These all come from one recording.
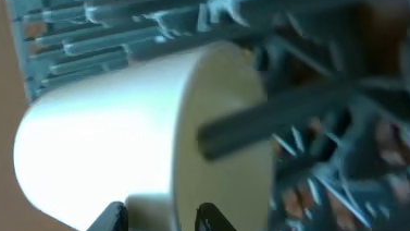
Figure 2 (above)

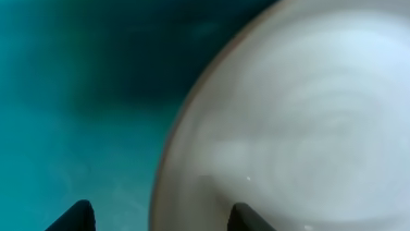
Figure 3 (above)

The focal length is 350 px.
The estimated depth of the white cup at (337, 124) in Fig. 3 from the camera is 118 mm.
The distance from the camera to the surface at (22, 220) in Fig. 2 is 752 mm.
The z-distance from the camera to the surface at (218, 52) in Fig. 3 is 116 mm.
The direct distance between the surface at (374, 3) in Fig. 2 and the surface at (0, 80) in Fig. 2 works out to 541 mm.
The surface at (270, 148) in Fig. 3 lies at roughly 117 mm from the camera.
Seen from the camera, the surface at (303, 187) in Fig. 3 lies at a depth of 124 mm.
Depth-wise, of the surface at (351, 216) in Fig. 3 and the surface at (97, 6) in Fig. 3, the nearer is the surface at (97, 6) in Fig. 3.
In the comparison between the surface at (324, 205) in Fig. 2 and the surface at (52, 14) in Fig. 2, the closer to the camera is the surface at (324, 205) in Fig. 2.
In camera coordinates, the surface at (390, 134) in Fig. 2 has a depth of 168 mm.
